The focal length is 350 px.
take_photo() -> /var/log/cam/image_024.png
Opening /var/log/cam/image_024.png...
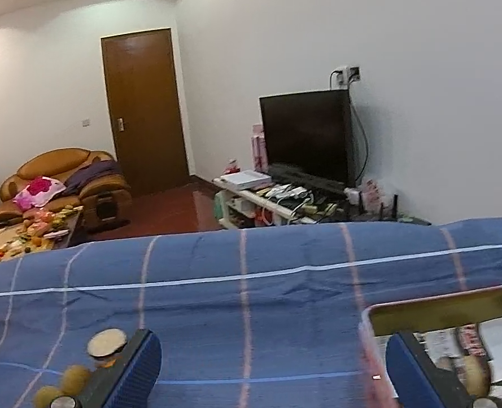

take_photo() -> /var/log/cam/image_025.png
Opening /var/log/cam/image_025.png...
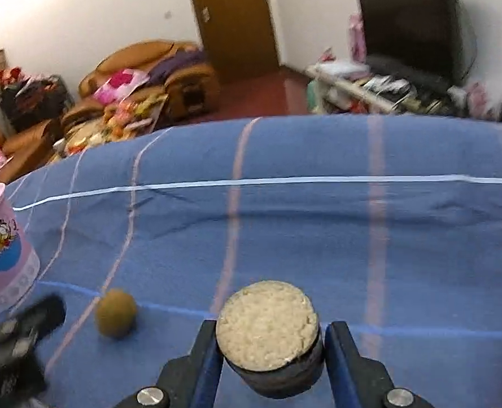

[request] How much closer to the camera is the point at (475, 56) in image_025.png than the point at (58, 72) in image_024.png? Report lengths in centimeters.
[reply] 238
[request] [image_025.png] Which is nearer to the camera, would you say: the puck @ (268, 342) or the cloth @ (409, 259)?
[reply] puck
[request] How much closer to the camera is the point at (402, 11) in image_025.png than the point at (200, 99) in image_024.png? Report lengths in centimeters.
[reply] 240
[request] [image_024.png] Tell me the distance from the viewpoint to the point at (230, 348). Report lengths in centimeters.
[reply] 25
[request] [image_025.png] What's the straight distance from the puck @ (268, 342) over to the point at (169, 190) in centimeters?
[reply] 18
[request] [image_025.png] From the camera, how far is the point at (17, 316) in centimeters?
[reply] 12
